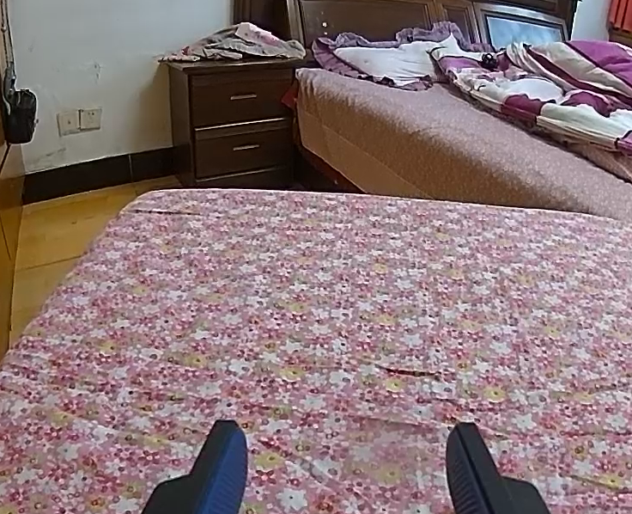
Which has more distance from the camera: the spot at pixel <186, 253> or the spot at pixel <26, 306>?
A) the spot at pixel <26, 306>
B) the spot at pixel <186, 253>
=> A
nearer the camera? the spot at pixel <443, 172> or the spot at pixel <385, 400>
A) the spot at pixel <385, 400>
B) the spot at pixel <443, 172>
=> A
How long would a straight line from the spot at pixel <274, 205> to the spot at pixel <186, 253> be?
A) 7.1 cm
B) 11.7 cm
C) 4.3 cm
D) 2.6 cm
=> B
Depth estimate for the spot at pixel <463, 313>, please.
A) 36.9 cm
B) 165.0 cm
C) 78.0 cm
=> A
